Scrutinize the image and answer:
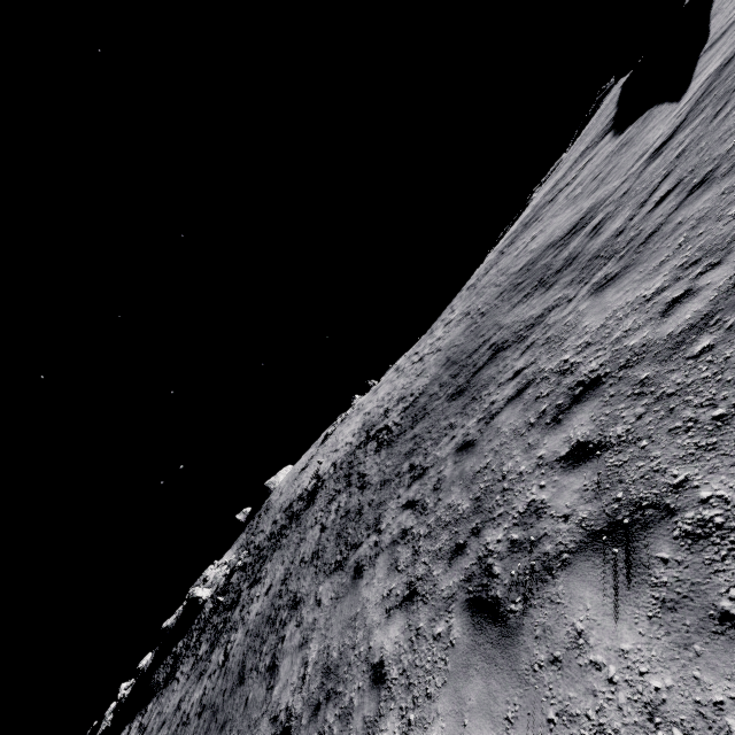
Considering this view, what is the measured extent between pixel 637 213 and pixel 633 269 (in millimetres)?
2694

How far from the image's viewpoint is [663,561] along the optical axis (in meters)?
2.41

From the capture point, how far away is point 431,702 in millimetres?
3729

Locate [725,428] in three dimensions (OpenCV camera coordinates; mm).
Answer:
(2508, 431, 2576)

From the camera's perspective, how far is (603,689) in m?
2.26

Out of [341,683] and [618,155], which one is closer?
[341,683]

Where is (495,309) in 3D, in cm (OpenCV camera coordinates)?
(521, -236, 1496)

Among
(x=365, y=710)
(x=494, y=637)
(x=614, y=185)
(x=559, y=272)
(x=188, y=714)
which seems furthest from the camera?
(x=188, y=714)

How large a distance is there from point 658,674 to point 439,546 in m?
4.06

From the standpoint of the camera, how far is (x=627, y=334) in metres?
4.56

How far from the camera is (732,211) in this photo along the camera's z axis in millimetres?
4254

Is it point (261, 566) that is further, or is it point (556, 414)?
point (261, 566)

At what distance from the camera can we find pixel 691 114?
8.47 meters

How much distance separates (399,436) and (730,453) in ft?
42.1

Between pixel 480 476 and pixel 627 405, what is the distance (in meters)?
2.84

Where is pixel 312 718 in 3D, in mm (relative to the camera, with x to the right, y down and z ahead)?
(-931, 5989, 6273)

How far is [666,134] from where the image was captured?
9531 millimetres

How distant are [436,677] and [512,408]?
416 cm

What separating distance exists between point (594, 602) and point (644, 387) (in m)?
2.10

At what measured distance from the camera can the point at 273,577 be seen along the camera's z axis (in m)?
18.6

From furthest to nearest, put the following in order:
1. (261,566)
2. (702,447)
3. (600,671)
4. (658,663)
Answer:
(261,566)
(702,447)
(600,671)
(658,663)

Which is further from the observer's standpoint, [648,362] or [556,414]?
[556,414]

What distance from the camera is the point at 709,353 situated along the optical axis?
10.3 ft
